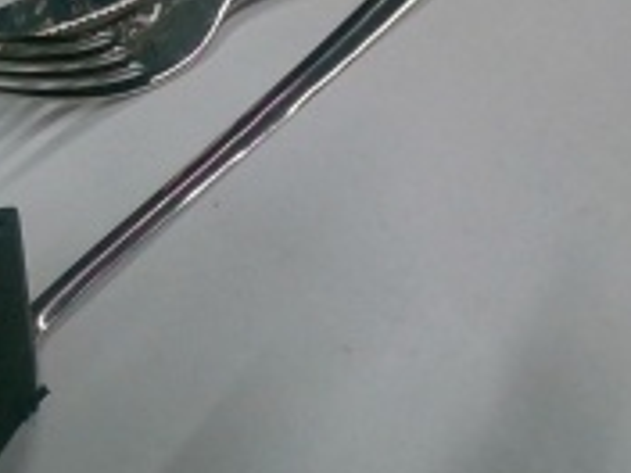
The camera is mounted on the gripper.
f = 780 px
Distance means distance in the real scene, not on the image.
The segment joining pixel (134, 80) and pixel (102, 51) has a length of 11 mm.
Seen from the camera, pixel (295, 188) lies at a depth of 157 mm.
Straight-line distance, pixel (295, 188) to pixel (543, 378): 59 mm.
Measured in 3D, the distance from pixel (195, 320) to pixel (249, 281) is 12 mm.
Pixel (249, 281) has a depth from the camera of 144 mm.
